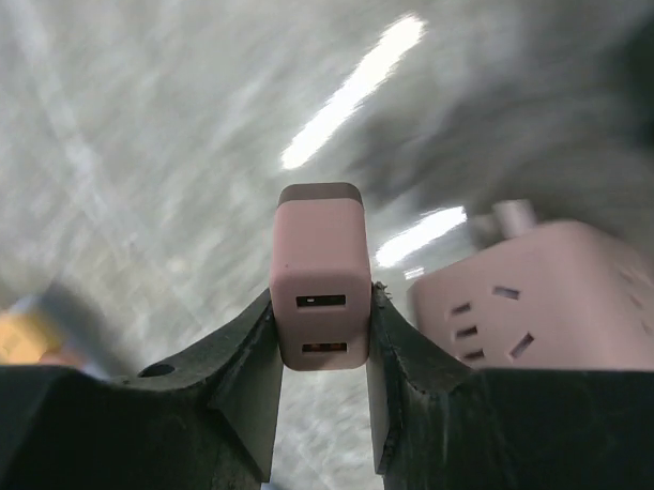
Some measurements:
The surface at <265, 19> is more remote from the camera than the pink socket at <547, 299> by 4.7 centimeters.
Looking through the camera, the surface at <614, 8> is about 10.1 centimeters away.
The depth of the surface at <188, 205> is 21.6 centimeters.
